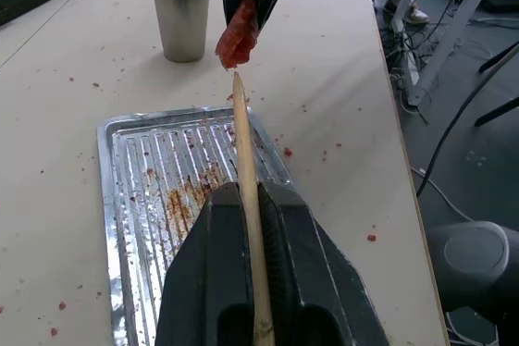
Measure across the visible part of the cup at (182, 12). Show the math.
Real size ≈ 5.0 cm
Opposite edges: (156, 12), (207, 12)
Size in pixels = 207 − 156 = 51 px
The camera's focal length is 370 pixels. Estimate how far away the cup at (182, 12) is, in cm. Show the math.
Depth = focal length × real size / size in pixels = 370 × 5.0 / 51 = 36.3 cm
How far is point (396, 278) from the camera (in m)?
0.231
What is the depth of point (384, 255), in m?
0.241
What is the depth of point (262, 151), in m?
0.301
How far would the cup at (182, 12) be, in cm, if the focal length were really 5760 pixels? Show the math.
Depth = focal length × real size / size in pixels = 5760 × 5.0 / 51 = 564.7 cm
